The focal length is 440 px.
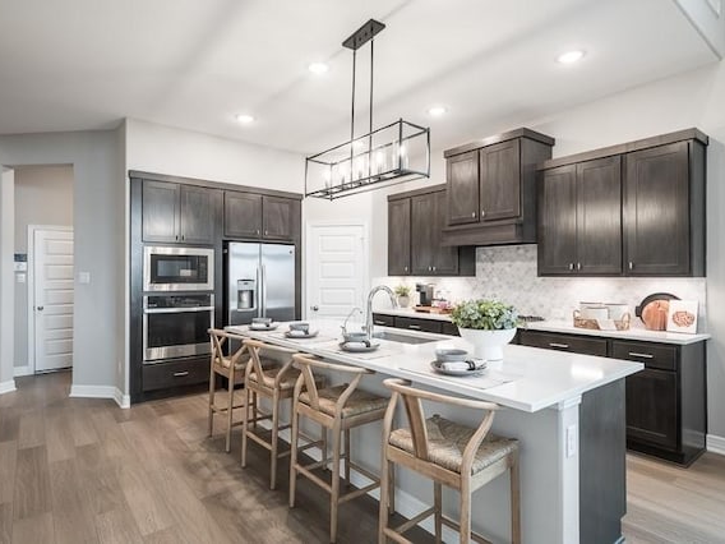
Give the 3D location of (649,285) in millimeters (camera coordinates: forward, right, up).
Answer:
(3798, 2429, -114)

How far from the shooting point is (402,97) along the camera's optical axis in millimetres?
4040

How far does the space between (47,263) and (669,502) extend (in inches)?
284

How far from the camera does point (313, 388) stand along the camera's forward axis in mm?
2510

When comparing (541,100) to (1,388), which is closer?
(541,100)

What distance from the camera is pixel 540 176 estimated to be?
4.24 metres

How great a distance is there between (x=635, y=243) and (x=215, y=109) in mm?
3989

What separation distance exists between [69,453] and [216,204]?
9.33ft

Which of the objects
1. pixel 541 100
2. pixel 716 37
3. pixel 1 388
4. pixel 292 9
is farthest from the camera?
pixel 1 388

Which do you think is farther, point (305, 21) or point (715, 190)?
point (715, 190)

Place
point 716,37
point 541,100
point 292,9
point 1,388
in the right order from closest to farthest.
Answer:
point 292,9 → point 716,37 → point 541,100 → point 1,388

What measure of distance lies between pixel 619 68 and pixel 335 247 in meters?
3.74

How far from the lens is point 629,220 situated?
12.0 feet

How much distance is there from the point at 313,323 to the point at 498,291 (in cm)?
216

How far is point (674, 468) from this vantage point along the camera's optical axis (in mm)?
3172

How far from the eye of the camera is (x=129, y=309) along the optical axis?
4477mm

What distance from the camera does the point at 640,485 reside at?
2.91 metres

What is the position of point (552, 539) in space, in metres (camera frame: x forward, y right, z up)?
(1.84, 0.78, -1.11)

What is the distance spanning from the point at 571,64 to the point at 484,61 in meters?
0.67

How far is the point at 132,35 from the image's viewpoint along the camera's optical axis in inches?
116

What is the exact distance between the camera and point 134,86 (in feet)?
12.3

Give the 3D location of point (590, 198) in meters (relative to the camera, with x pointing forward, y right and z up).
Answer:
(3.87, 1.98, 0.64)

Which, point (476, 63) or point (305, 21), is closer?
point (305, 21)
